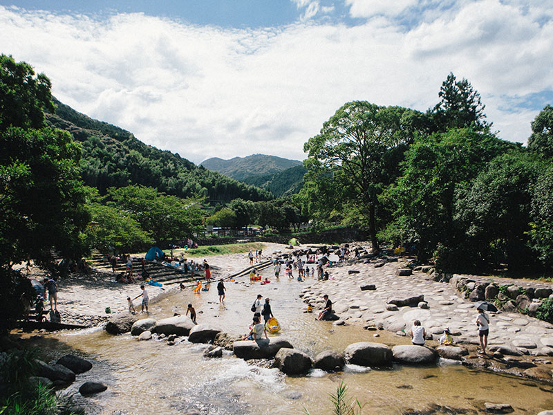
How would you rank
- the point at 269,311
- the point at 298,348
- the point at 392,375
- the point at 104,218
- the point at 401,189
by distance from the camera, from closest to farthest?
1. the point at 392,375
2. the point at 298,348
3. the point at 269,311
4. the point at 401,189
5. the point at 104,218

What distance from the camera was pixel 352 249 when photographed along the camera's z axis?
5809cm

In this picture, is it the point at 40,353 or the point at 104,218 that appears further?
the point at 104,218

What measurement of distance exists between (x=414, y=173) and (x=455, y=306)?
1027 cm

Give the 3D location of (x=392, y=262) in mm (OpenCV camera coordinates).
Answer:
(9470, 4478, 26829)

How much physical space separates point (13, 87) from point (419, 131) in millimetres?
38043

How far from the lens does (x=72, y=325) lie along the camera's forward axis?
17.0 metres

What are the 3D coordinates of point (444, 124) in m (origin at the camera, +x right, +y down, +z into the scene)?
(22.80, -11.30, 44.90)

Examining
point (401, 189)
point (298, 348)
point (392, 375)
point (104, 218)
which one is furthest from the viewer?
point (104, 218)

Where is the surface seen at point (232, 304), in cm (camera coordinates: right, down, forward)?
(-309, 682, 2278)

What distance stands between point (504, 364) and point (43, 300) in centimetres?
2209

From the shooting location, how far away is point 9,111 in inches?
482

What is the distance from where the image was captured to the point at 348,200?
35.1m

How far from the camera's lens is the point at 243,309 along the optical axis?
21210mm

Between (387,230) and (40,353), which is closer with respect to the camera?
(40,353)

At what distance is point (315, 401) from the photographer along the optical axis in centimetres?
920

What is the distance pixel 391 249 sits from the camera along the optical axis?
39875 millimetres

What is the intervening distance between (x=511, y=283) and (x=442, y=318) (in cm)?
324

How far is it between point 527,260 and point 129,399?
18.2 metres

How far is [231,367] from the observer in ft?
38.7

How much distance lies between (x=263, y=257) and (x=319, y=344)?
1533 inches

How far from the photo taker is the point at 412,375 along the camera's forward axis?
1066cm
